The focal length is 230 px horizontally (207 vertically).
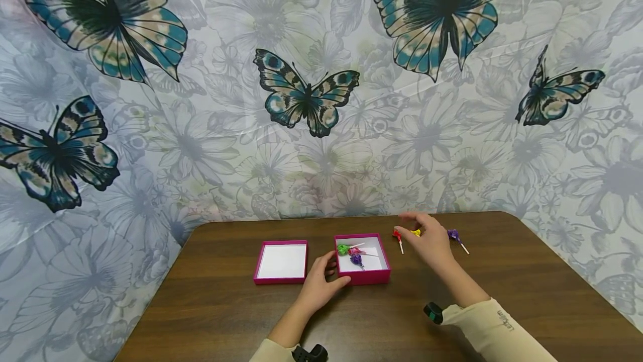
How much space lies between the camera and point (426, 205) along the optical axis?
72.6cm

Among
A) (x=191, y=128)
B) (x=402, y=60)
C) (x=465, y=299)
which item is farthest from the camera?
(x=191, y=128)

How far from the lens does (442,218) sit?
0.750 meters

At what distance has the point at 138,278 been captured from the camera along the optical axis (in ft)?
1.643

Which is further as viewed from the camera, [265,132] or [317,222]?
[317,222]

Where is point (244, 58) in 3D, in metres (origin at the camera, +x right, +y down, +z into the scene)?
(-0.160, -0.281, 0.480)

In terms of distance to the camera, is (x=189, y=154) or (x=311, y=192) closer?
(x=189, y=154)

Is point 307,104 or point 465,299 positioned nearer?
point 465,299

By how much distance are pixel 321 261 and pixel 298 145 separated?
32.7 centimetres

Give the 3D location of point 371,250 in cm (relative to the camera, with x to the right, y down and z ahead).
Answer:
(13.1, 20.5, 61.6)

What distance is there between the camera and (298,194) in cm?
72.5

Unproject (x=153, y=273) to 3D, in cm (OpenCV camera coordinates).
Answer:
(-39.3, 23.7, 53.9)

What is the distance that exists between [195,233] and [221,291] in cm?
25.4

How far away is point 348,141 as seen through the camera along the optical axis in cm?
60.9

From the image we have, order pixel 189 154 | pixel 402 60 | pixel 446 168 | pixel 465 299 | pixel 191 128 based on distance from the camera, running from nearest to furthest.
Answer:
pixel 465 299 → pixel 402 60 → pixel 191 128 → pixel 189 154 → pixel 446 168

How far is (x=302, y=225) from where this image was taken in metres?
0.719

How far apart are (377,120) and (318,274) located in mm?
425

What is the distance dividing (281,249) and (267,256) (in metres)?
0.041

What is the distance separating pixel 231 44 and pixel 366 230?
23.65 inches

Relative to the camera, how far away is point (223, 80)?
478 mm

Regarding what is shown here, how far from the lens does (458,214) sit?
75.1 cm

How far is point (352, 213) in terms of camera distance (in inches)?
30.31

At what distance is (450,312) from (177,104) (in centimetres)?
68.4
